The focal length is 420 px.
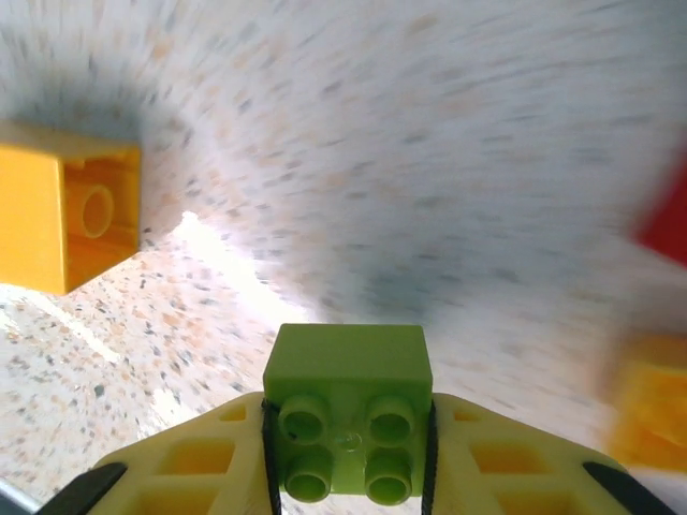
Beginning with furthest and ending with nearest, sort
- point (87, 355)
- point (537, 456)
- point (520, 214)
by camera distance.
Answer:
point (87, 355) → point (520, 214) → point (537, 456)

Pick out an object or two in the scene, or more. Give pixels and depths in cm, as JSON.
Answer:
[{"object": "square light green lego", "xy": [348, 401], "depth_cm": 8.1}]

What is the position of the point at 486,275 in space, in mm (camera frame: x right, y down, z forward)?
(40, 4, 118)

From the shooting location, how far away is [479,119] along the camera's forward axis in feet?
0.344

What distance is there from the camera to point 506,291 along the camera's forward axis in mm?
119

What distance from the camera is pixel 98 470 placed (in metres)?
0.061

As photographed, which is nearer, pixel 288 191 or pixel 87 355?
pixel 288 191

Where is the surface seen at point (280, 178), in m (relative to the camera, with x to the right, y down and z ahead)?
(-0.017, -0.022, 0.113)

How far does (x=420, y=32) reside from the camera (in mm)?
99

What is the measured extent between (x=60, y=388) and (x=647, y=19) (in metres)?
0.200

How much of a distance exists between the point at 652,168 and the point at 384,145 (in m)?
0.068

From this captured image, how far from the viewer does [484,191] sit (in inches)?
4.35

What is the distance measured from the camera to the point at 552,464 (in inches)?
2.42

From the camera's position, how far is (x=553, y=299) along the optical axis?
119 mm

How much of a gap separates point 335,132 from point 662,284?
0.099 metres

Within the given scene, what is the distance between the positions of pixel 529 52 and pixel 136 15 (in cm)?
9.6

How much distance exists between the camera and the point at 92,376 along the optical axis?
0.458 ft

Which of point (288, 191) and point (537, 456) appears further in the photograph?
point (288, 191)
